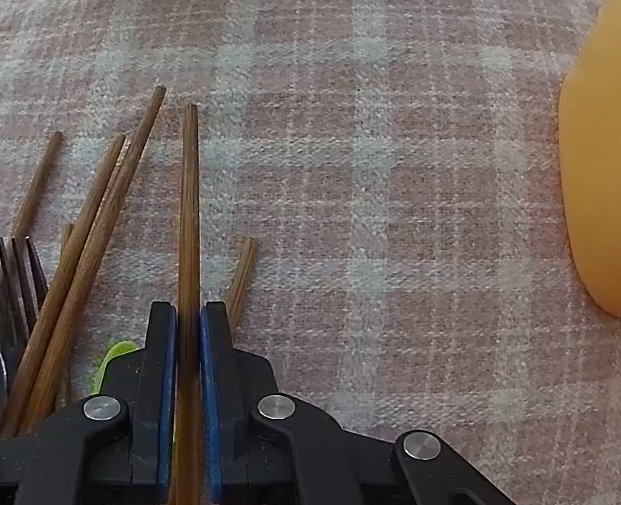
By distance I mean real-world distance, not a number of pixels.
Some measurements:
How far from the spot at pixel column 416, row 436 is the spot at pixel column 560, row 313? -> 0.082 m
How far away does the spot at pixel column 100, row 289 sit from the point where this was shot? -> 0.137 m
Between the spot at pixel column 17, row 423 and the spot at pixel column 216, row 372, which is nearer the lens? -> the spot at pixel column 216, row 372
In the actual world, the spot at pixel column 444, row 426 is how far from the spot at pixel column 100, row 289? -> 0.114 m
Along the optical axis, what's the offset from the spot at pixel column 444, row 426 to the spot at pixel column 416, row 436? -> -0.049 m
